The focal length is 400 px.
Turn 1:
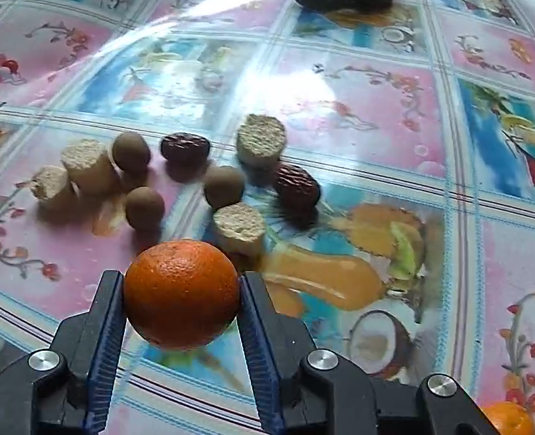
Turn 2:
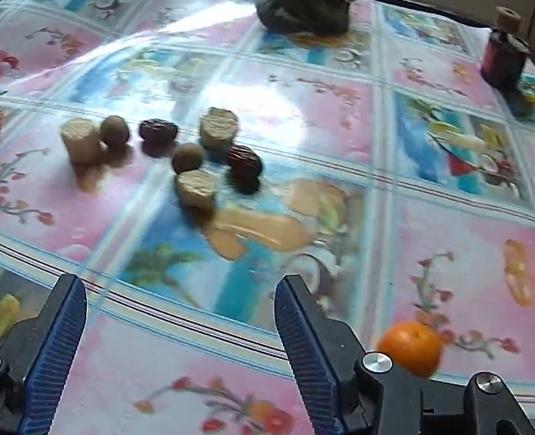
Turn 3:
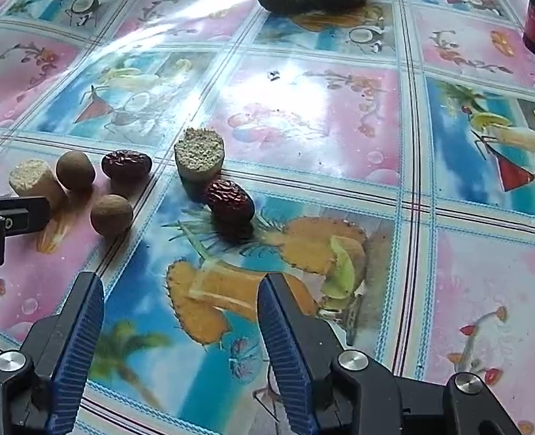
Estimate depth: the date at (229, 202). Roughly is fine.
0.20 m.

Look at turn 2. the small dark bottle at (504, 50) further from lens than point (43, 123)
Yes.

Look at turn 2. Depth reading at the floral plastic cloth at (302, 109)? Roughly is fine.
0.33 m.

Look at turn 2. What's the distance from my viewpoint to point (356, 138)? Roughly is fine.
0.32 m.

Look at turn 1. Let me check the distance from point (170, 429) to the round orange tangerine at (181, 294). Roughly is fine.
0.08 m.

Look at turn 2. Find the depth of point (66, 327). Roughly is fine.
0.09 m.

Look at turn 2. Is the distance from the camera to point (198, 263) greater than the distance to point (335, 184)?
No.

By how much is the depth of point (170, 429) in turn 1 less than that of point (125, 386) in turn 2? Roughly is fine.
0.03 m.

